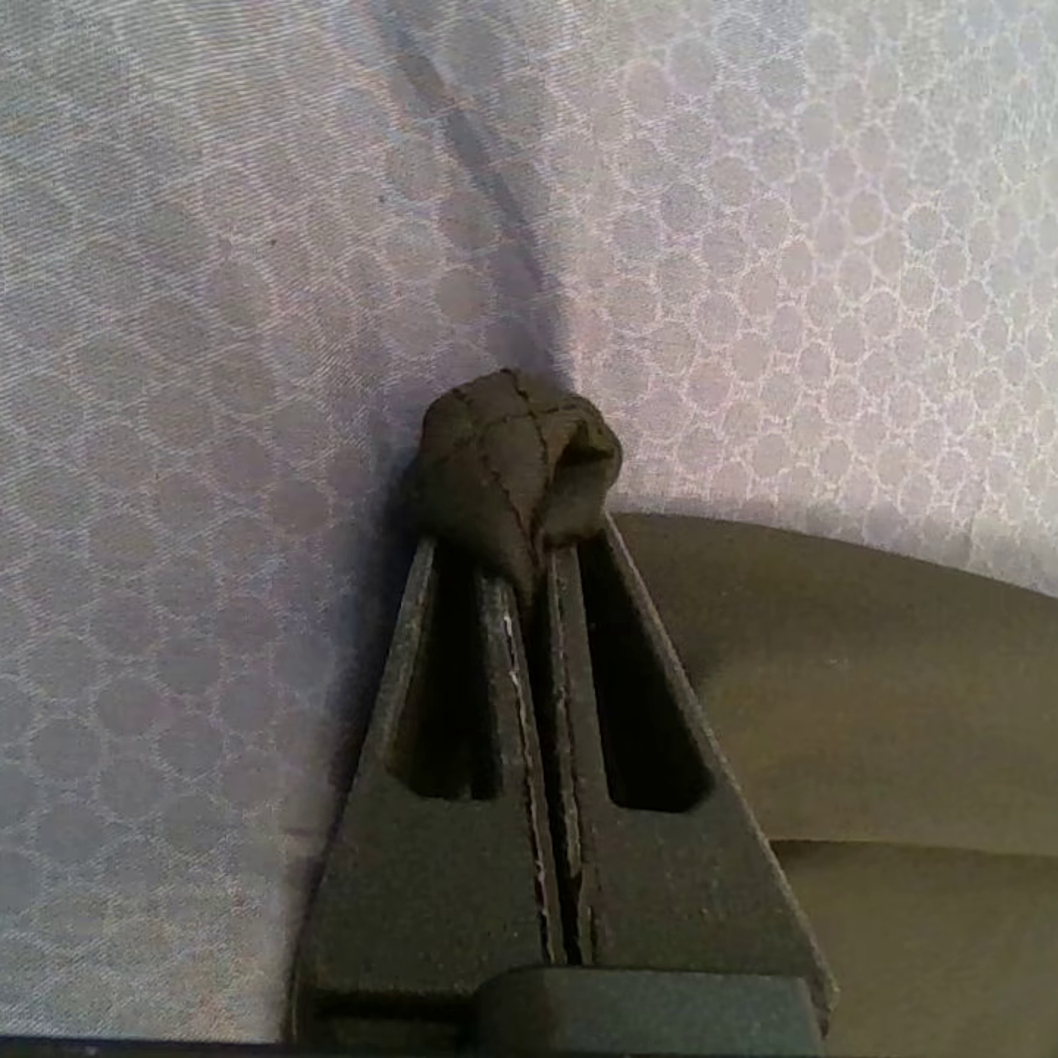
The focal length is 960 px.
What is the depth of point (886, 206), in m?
0.137
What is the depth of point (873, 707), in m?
0.144
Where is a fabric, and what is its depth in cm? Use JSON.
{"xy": [517, 457], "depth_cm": 10.6}
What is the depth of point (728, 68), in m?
0.123
